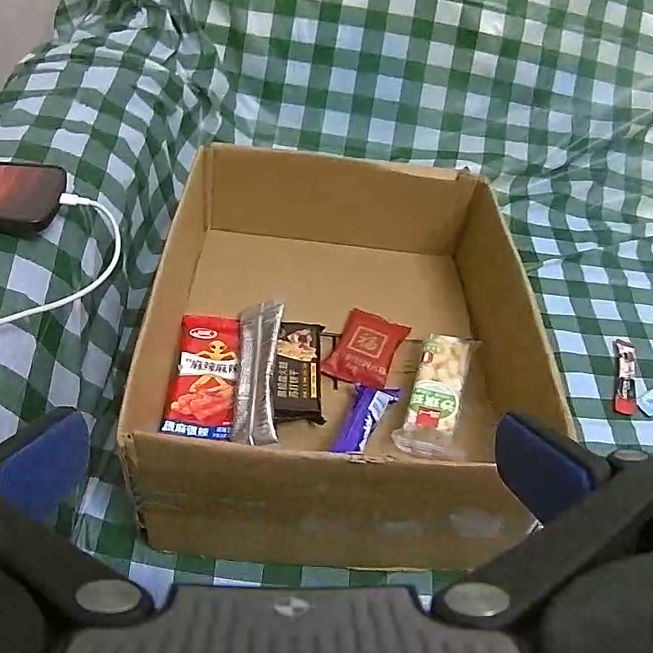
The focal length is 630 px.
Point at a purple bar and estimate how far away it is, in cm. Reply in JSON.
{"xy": [366, 416], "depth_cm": 44.5}
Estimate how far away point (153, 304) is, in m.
0.414
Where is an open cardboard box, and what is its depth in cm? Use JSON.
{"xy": [519, 291], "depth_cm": 47.4}
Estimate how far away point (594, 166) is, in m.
0.785
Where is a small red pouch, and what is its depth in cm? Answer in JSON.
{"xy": [366, 346], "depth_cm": 52.5}
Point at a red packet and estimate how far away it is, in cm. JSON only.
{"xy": [202, 384], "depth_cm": 47.4}
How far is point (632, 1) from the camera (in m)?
0.723
